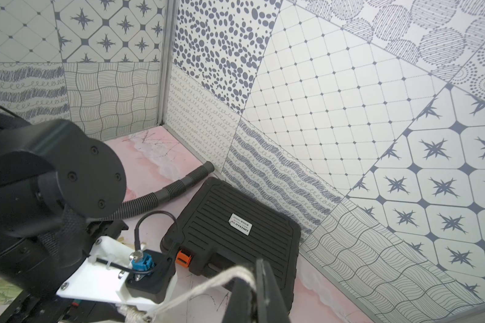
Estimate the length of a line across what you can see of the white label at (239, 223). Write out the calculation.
Real size: about 7.1 cm
Edges: (230, 218), (250, 230)
Apparent size = sqrt((250 - 230)^2 + (230 - 218)^2) = 23 px
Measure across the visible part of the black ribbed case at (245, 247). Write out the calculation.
Real size: about 36.1 cm
Edges: (181, 212), (295, 275)
Apparent size = sqrt((295 - 181)^2 + (275 - 212)^2) = 130 px
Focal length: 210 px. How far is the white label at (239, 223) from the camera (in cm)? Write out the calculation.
Distance from the camera = focal length * real size / apparent size = 210 * 7.1 / 23 = 64.8 cm
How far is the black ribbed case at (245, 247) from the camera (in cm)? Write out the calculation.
Distance from the camera = focal length * real size / apparent size = 210 * 36.1 / 130 = 58.3 cm
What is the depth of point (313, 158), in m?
0.623
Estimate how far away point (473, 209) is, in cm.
45.2
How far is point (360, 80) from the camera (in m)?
0.492
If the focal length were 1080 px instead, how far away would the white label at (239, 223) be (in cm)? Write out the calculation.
Distance from the camera = focal length * real size / apparent size = 1080 * 7.1 / 23 = 333.4 cm
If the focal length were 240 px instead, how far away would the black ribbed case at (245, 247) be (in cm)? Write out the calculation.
Distance from the camera = focal length * real size / apparent size = 240 * 36.1 / 130 = 66.6 cm
